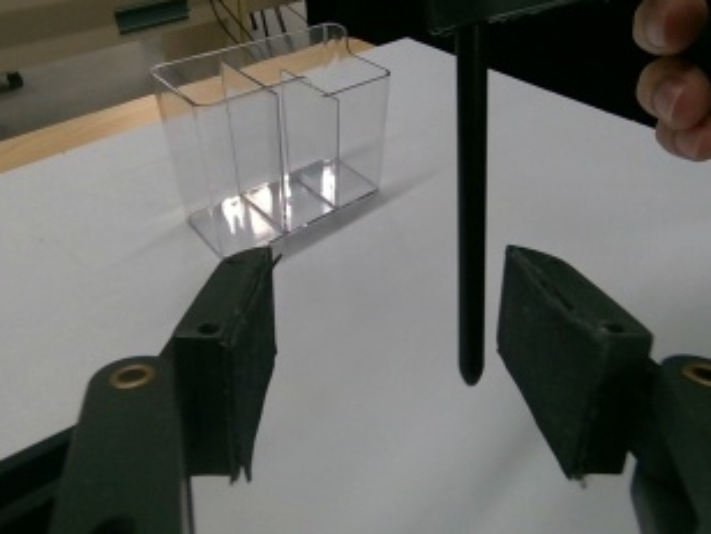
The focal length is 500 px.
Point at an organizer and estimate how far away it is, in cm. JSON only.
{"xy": [273, 102], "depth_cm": 25.4}
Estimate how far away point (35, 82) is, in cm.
185.6
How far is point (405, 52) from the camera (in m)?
0.560
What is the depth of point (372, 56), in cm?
54.9
